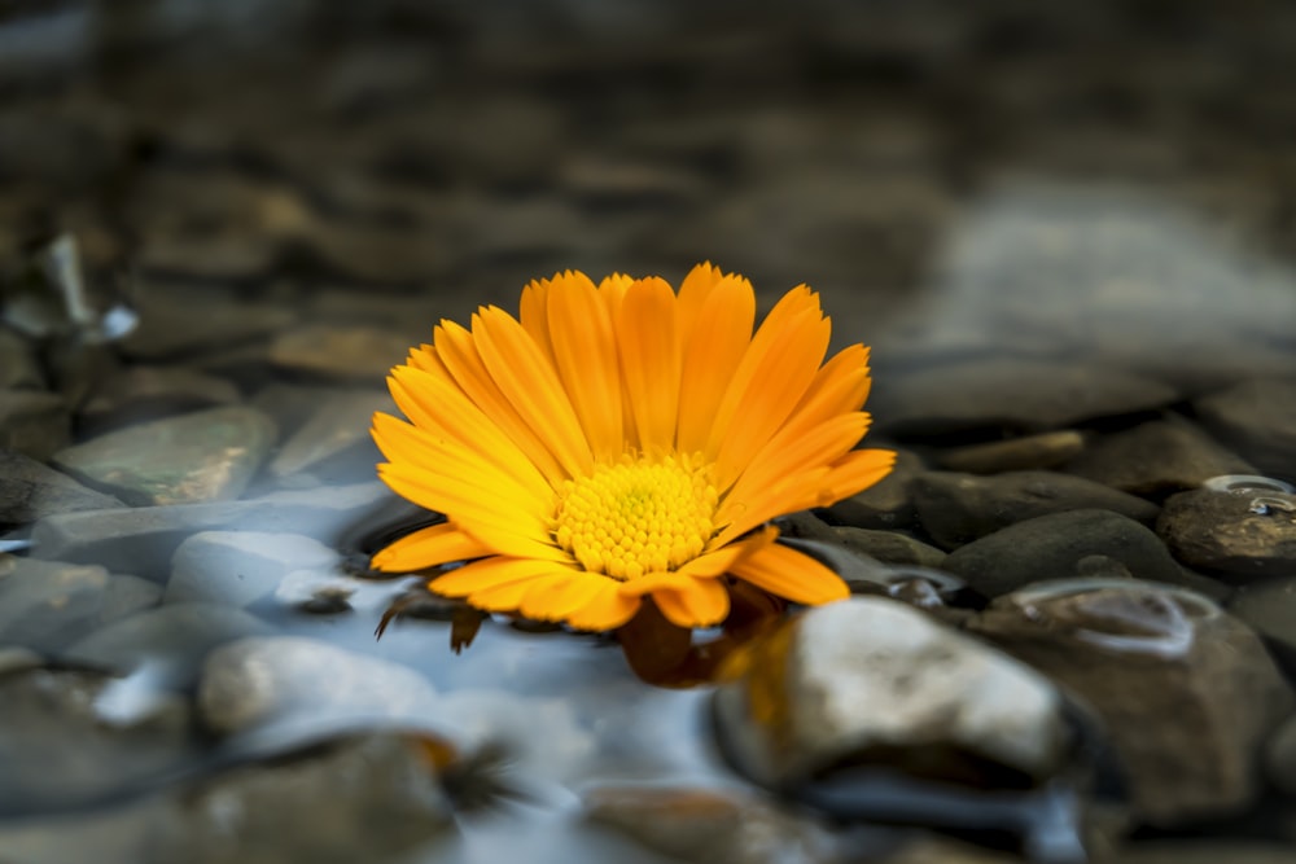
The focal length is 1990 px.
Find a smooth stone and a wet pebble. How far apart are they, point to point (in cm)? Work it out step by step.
Smooth stone: at (176, 523), depth ≈ 24.8 cm
Wet pebble: at (1008, 395), depth ≈ 28.8 cm
Offset across the image ≈ 11.2 cm
Depth offset = 28.8 - 24.8 = 4.0 cm
Straight-line distance = √(offset across the image² + depth offset²) = √(11.2² + 4.0²) = 11.9 cm
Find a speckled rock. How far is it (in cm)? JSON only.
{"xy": [1008, 500], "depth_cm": 25.6}
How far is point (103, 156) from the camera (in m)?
0.367
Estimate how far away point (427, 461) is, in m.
0.230
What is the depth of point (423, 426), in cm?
23.5
